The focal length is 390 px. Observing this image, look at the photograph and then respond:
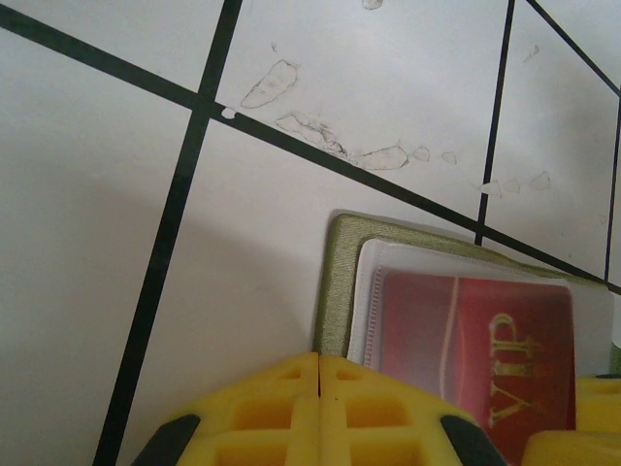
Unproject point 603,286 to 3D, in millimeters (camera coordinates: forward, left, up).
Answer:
(179, -139, -24)

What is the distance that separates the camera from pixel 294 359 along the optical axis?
0.284 feet

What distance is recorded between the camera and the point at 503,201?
141 mm

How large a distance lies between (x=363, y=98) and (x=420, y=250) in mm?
46

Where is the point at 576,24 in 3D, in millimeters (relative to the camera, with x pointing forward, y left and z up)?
(175, -123, 97)

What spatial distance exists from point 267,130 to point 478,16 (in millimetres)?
99

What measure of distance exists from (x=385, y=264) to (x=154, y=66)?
0.237 ft

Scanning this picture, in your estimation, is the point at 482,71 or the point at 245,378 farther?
the point at 482,71

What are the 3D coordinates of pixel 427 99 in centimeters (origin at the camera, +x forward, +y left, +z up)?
(12.1, -3.8, 4.3)

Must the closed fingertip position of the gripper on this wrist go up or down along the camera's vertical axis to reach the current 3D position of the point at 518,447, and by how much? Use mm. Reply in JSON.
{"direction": "down", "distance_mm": 26}

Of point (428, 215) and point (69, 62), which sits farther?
point (428, 215)

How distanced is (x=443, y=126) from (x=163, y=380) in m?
0.109

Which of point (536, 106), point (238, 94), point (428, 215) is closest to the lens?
point (238, 94)

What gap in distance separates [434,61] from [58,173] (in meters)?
0.111

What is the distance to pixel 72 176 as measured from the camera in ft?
0.231

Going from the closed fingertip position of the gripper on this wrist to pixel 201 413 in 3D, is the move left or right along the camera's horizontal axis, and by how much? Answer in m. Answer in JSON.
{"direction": "left", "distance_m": 0.020}

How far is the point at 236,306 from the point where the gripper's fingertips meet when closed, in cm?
2.6

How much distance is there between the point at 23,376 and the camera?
0.216 ft

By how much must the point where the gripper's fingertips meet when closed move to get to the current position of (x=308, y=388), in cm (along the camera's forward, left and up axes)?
(-2.0, 0.2, 0.5)

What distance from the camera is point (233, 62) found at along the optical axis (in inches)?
3.44

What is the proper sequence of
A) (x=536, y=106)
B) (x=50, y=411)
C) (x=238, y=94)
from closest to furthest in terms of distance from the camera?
(x=50, y=411) → (x=238, y=94) → (x=536, y=106)

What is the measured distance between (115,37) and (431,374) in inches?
4.33

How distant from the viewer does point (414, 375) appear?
4.11 inches

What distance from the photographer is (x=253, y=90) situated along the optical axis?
0.295 ft

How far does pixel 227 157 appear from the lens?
0.086 meters

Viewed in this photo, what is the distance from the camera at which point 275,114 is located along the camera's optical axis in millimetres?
93

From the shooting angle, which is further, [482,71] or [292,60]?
[482,71]
